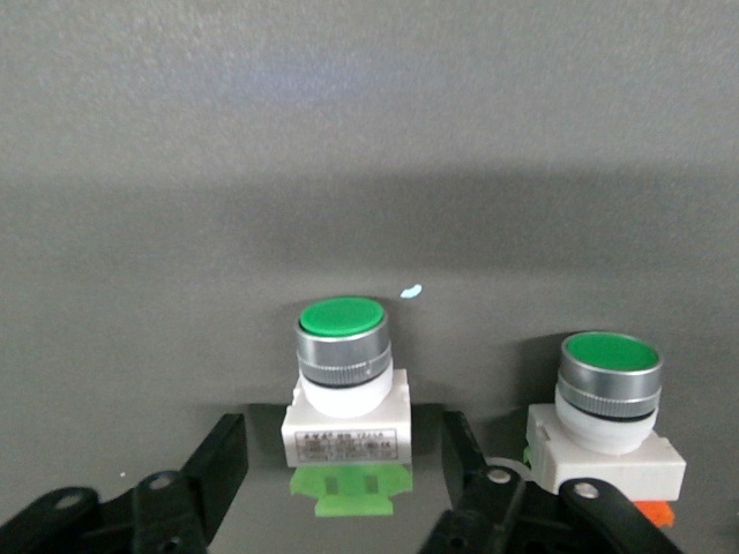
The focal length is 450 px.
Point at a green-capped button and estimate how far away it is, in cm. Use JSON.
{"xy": [344, 316], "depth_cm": 12.7}
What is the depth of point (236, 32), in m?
0.117
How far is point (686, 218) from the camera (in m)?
0.130
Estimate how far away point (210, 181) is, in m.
0.131
